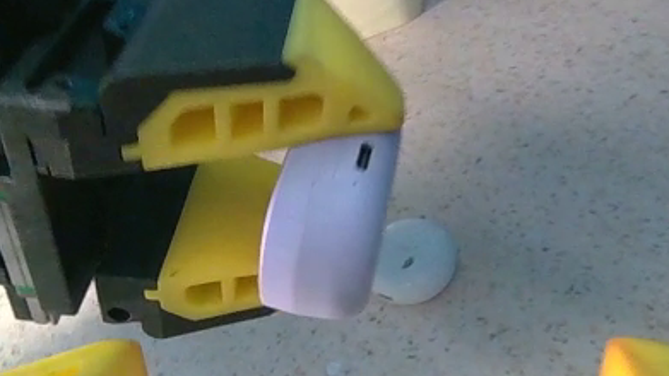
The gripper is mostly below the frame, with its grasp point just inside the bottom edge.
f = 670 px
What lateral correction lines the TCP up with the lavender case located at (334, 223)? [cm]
0.8 centimetres left.
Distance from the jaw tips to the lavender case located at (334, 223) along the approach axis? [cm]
6.0 centimetres.
